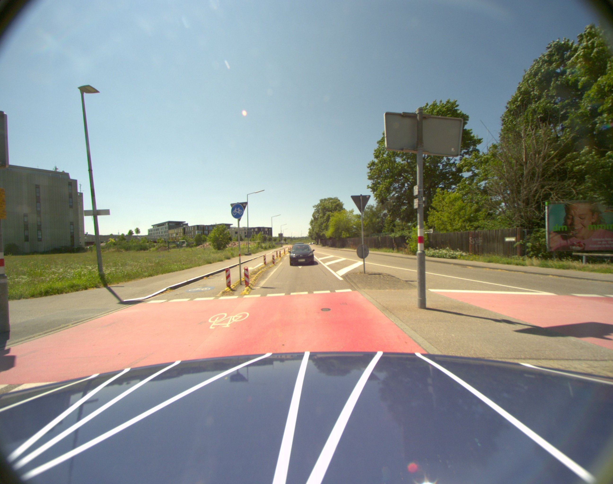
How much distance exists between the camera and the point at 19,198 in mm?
60737

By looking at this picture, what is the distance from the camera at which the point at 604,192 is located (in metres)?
11.4

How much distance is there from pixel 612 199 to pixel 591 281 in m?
6.83

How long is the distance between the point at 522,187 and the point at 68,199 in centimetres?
10413

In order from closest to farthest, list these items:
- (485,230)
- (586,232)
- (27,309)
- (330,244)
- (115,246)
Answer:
(27,309)
(586,232)
(485,230)
(330,244)
(115,246)

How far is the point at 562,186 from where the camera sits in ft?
40.7

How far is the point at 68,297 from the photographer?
749 centimetres

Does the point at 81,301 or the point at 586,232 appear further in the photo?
the point at 586,232

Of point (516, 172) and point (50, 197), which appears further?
point (50, 197)

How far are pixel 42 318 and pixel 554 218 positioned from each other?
21.1 metres

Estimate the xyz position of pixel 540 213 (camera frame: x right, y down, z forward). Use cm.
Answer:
(1463, -191, 1353)

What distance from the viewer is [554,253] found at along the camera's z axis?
1163cm

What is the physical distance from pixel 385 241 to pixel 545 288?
21.0 metres

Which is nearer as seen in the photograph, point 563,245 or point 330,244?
point 563,245

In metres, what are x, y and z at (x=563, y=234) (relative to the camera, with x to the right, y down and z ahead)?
(13.60, -0.51, 11.43)

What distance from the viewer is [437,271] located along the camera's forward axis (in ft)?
36.4

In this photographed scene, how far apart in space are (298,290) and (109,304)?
229 inches

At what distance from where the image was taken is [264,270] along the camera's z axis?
45.5 ft

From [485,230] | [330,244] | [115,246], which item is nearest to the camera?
[485,230]

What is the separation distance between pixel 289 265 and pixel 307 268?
2.66 metres

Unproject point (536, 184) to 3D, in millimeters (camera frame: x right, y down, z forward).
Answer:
(12740, -3354, 12007)

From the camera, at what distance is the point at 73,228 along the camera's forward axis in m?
68.5

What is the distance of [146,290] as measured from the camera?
830cm
